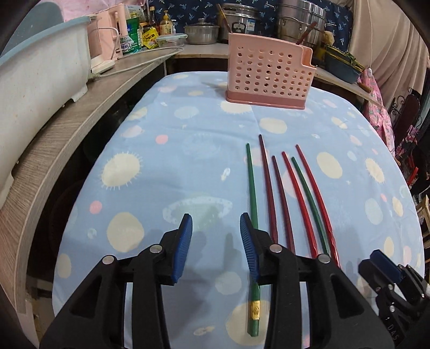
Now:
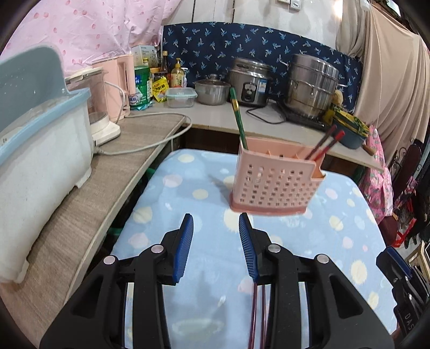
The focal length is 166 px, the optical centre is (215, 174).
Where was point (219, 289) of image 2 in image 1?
[222, 160]
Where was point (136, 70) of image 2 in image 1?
[126, 19]
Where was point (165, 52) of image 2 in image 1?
[152, 7]
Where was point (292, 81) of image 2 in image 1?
[280, 19]
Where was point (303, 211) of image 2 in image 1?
[302, 107]
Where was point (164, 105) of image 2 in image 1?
[156, 48]
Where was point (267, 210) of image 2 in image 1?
[264, 99]
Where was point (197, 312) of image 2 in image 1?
[196, 188]
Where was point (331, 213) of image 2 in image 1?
[332, 115]
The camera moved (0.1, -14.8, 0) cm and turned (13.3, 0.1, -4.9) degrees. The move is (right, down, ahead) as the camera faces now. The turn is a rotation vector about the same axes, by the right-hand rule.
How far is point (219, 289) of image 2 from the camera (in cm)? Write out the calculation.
Match in image 1: (222, 160)
Lens distortion: too large to triangulate
Depth by eye ≈ 21.4 cm
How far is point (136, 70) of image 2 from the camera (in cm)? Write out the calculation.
Match in image 1: (126, 19)
Lens distortion: too large to triangulate
Depth by eye ≈ 53.4 cm
